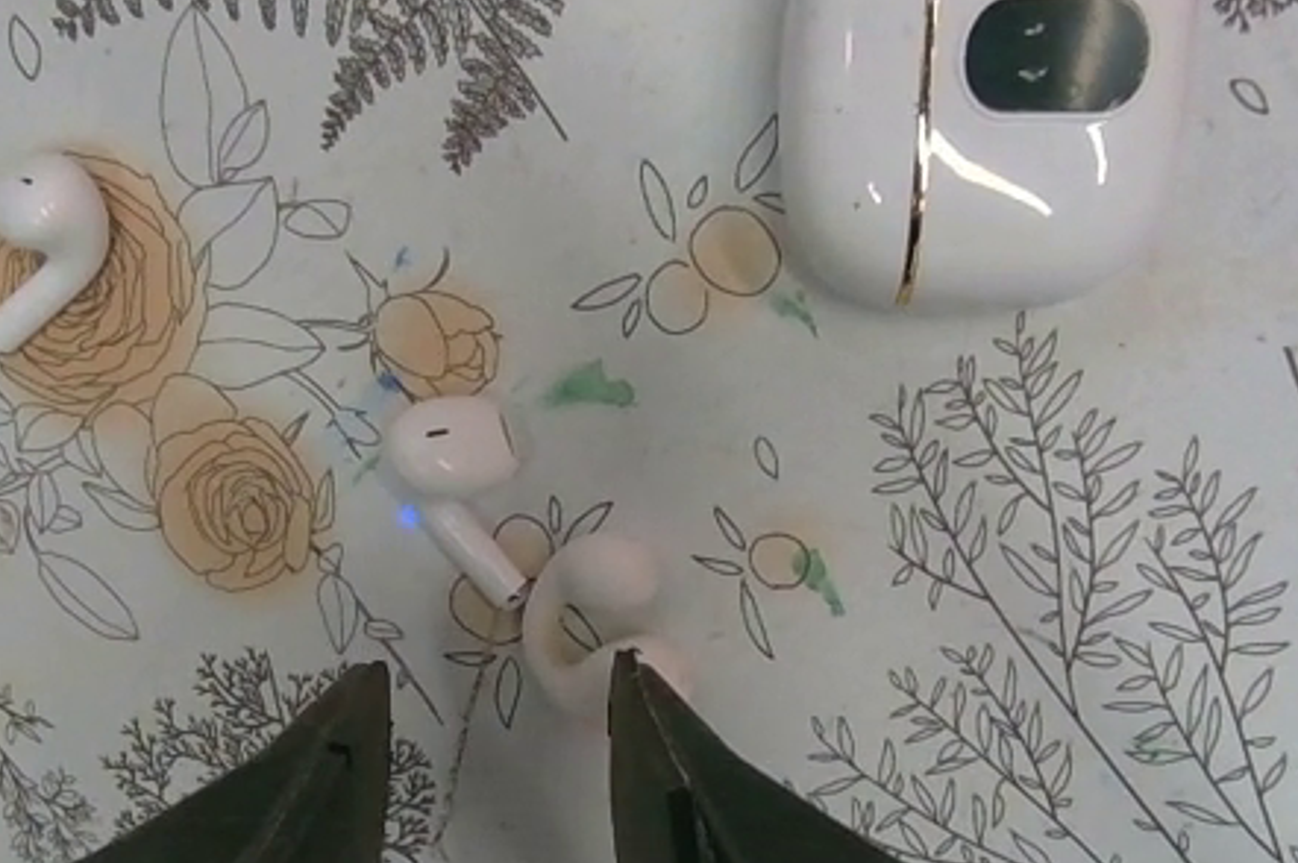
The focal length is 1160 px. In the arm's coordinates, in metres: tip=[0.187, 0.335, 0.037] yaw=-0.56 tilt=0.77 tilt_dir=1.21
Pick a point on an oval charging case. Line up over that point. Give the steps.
Oval charging case: at (988, 30)
Spot straight below the gripper: (530, 652)
Gap right in the image ≈ 0.056 m
Gap up in the image ≈ 0.076 m
Image right, in the arm's axes = (cos(yaw), sin(yaw)) = (cos(-0.56), sin(-0.56)) = (0.847, -0.531)
Image up, in the arm's axes = (-sin(yaw), cos(yaw)) = (0.531, 0.847)
Move = gap right * image right + gap up * image up = 0.056 * (0.847, -0.531) + 0.076 * (0.531, 0.847) = (0.088, 0.035) m
New position = tip + move = (0.187, 0.335) + (0.088, 0.035) = (0.275, 0.370) m
Length of the move = sqrt(0.088^2 + 0.035^2) = 0.095 m
Lined up already (within 0.02 m)? 0.095 >= 0.02, so no
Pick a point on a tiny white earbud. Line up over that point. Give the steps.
Tiny white earbud: at (48, 206)
Spot straight below the gripper: (530, 652)
Gap right in the image ≈ -0.067 m
Gap up in the image ≈ 0.064 m
Image right, in the arm's axes = (cos(yaw), sin(yaw)) = (cos(-0.56), sin(-0.56)) = (0.847, -0.531)
Image up, in the arm's axes = (-sin(yaw), cos(yaw)) = (0.531, 0.847)
Move = gap right * image right + gap up * image up = -0.067 * (0.847, -0.531) + 0.064 * (0.531, 0.847) = (-0.023, 0.090) m
New position = tip + move = (0.187, 0.335) + (-0.023, 0.090) = (0.164, 0.425) m
Length of the move = sqrt((-0.023)^2 + 0.090^2) = 0.093 m
Lined up already (within 0.02 m)? 0.093 >= 0.02, so no
